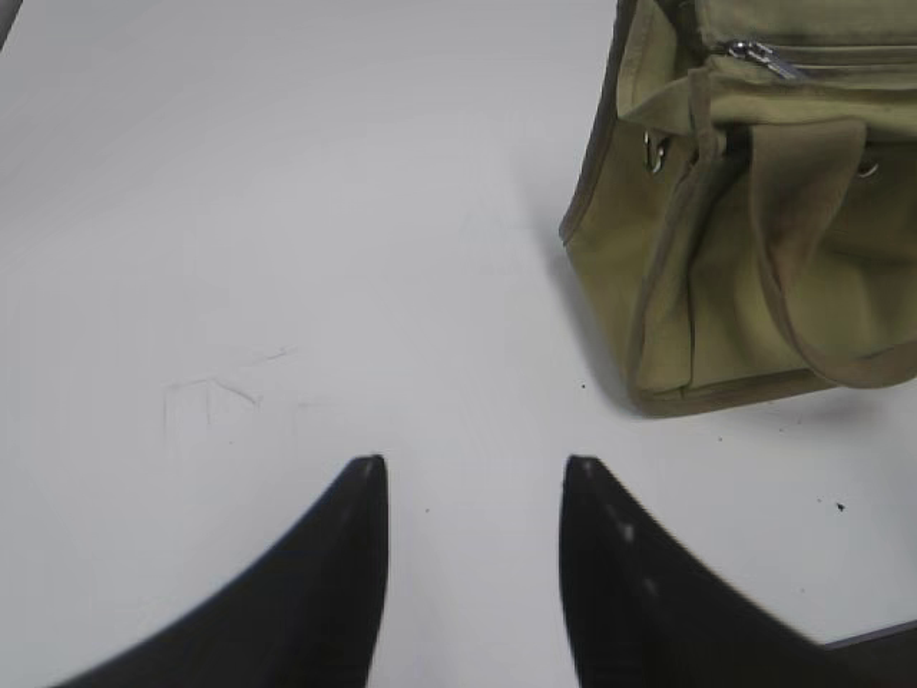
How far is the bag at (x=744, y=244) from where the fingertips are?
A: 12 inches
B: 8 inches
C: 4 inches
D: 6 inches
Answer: A
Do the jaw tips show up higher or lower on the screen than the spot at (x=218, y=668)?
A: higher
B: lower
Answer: A
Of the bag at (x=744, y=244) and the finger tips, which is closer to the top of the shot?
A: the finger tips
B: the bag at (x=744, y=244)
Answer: B
